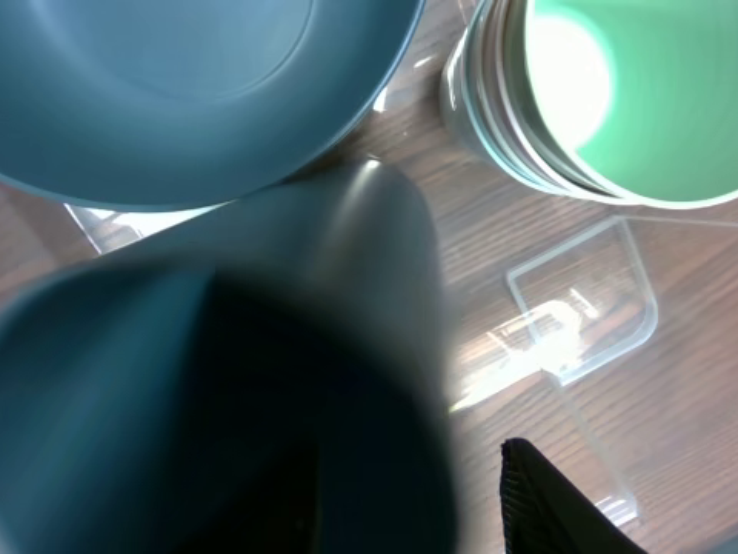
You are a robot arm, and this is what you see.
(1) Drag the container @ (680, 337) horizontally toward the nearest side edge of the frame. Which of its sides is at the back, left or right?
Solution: Left.
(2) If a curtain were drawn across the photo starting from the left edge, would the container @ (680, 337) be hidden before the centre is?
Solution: No.
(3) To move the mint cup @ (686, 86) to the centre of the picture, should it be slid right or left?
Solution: Left.
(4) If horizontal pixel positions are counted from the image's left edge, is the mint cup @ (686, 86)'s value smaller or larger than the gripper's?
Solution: Larger.
